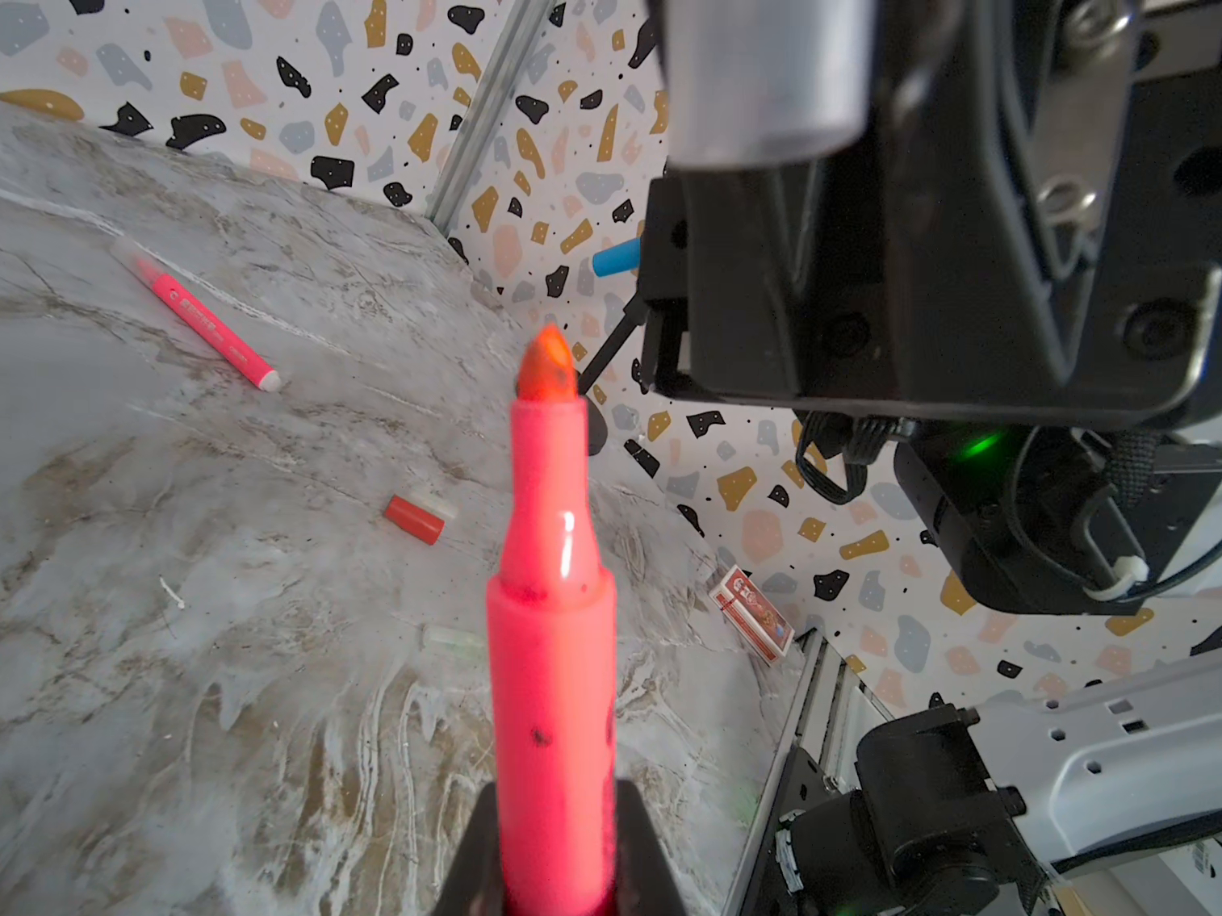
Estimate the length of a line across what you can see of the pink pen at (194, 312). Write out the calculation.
Actual size ≈ 14.8 cm
Endpoints: (116, 240), (277, 389)
Size in pixels = √((277 - 116)² + (389 - 240)²) = 219 px
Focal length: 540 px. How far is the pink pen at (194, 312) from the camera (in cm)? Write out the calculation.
Distance = focal length × actual size / size in pixels = 540 × 14.8 / 219 = 36.5 cm
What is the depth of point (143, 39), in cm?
45.1
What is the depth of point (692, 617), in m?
0.51
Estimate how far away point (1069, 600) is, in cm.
17.3
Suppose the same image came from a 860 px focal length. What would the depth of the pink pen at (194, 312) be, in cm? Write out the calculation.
Distance = focal length × actual size / size in pixels = 860 × 14.8 / 219 = 58.1 cm
